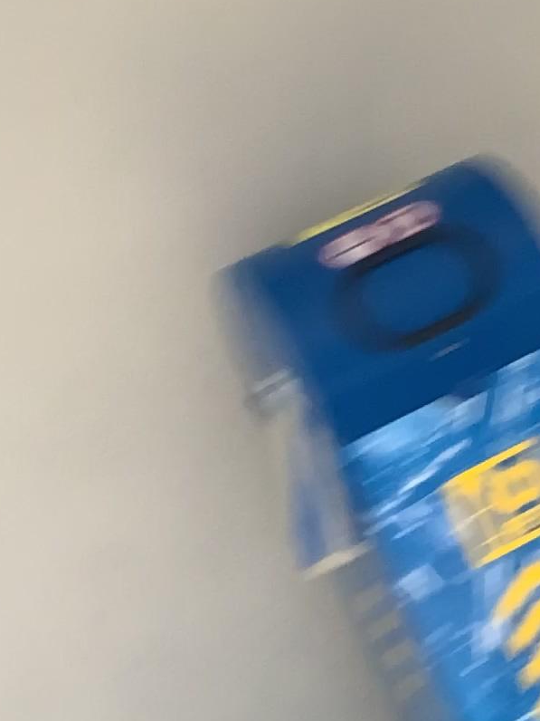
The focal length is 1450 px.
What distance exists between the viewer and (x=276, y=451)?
90.1 inches

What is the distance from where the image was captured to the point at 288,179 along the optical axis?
7.49 ft

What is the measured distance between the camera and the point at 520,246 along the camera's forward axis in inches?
74.1

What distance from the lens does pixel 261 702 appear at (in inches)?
94.6

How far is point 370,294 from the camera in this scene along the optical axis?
1835 millimetres

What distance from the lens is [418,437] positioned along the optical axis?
1.84m

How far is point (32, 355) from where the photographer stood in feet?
7.34

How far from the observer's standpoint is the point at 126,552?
2313 millimetres

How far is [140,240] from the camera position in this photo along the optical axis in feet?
7.37
